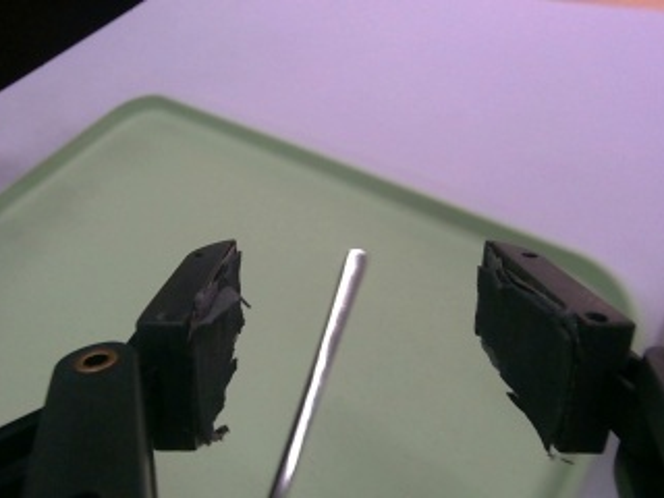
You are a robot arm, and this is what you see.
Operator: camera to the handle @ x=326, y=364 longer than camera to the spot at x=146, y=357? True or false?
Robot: True.
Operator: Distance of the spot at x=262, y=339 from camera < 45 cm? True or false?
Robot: True.
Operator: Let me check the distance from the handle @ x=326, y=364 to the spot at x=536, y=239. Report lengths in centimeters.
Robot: Around 11.2 cm.
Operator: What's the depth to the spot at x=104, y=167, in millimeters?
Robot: Around 333 mm.
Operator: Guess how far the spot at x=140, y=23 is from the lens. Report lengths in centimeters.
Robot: Around 48.9 cm.
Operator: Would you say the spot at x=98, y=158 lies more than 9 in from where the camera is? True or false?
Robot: True.
